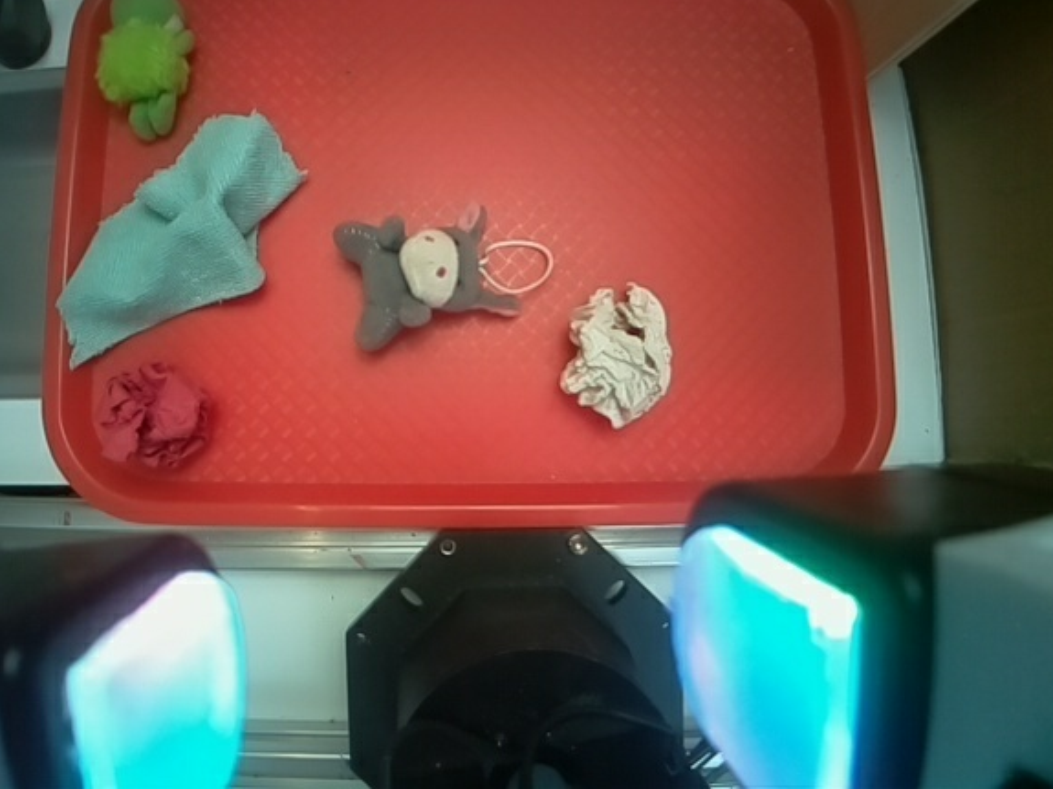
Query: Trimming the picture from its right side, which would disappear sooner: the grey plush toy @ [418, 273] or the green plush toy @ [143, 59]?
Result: the grey plush toy
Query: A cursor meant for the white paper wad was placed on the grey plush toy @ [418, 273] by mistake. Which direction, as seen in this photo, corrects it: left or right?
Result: right
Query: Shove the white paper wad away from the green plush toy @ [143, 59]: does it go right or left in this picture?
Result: right
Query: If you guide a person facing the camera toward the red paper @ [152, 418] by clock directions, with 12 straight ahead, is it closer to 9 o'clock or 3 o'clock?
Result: 3 o'clock
